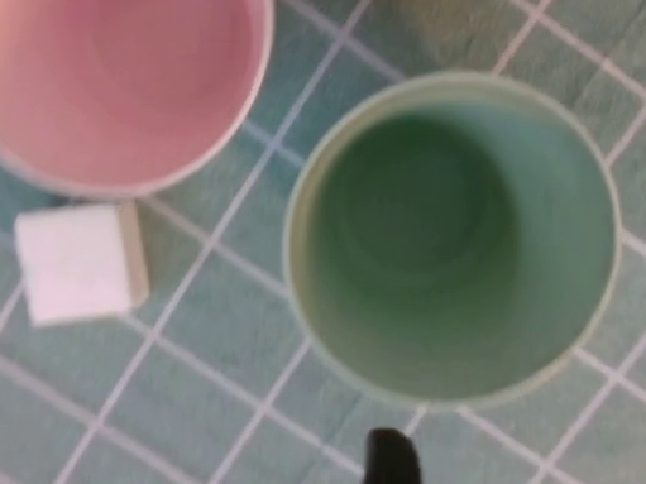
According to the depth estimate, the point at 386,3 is 0.260 metres from the camera.
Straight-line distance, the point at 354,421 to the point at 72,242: 0.120 metres.
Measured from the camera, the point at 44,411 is 0.281 metres away.
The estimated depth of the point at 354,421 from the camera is 0.281 metres.
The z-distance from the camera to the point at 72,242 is 0.253 metres.
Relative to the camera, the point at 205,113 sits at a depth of 0.255 metres.
